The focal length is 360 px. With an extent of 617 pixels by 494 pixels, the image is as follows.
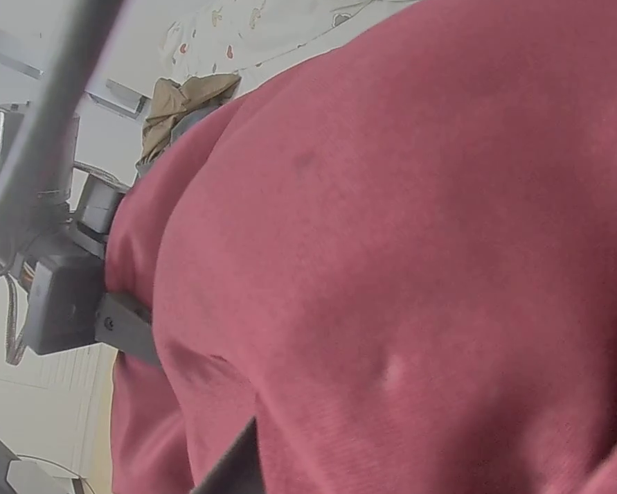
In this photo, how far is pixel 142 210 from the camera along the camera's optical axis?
0.562 ft

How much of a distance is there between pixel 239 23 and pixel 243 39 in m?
0.060

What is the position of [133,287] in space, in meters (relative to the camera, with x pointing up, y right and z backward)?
(-0.024, -0.095, -0.186)

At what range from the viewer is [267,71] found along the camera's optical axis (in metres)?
0.794

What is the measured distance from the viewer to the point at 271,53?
802 millimetres

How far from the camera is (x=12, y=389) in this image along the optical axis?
226.7 cm

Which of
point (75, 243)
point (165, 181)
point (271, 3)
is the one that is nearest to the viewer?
point (165, 181)

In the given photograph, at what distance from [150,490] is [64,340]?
91 millimetres

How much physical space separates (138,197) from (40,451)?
3.415 m

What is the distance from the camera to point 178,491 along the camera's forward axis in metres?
0.162

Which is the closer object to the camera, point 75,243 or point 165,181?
point 165,181

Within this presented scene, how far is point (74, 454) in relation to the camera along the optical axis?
8.261ft

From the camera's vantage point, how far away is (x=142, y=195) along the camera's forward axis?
0.569 feet

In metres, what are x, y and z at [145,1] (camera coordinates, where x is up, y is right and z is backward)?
(1.130, -0.785, -1.370)

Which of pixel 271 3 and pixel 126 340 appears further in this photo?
pixel 271 3

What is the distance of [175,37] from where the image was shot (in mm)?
1376

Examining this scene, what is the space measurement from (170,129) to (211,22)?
1.771 ft

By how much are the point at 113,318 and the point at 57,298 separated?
1.26 inches

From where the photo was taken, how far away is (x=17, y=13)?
1.556m

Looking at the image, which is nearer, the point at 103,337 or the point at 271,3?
the point at 103,337

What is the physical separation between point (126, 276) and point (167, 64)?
5.265ft

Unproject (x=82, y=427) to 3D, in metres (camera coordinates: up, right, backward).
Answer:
(-1.533, -1.876, -2.585)

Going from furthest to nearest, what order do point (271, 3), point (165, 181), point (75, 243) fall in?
point (271, 3), point (75, 243), point (165, 181)
